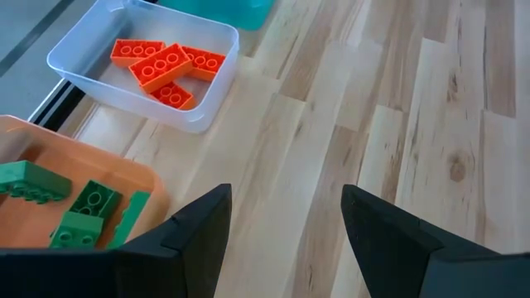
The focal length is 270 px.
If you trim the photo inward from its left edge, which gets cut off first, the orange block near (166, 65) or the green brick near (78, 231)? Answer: The green brick
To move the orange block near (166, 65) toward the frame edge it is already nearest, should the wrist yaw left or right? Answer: Right
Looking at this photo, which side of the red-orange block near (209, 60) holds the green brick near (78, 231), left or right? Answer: Left
